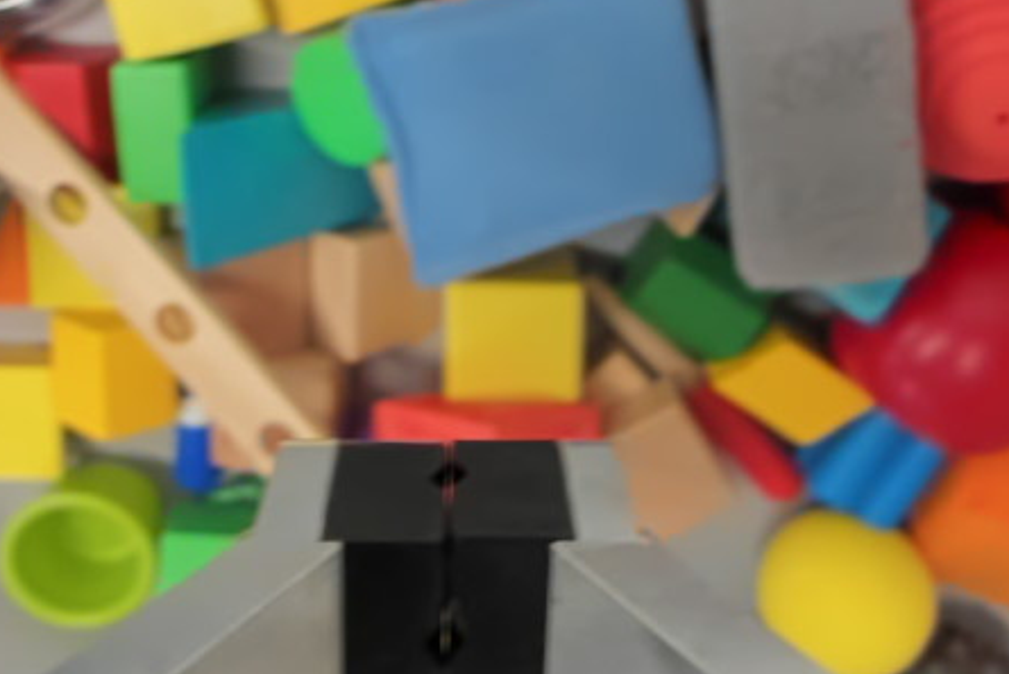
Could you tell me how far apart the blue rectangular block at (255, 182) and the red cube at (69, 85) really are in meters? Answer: roughly 0.061m
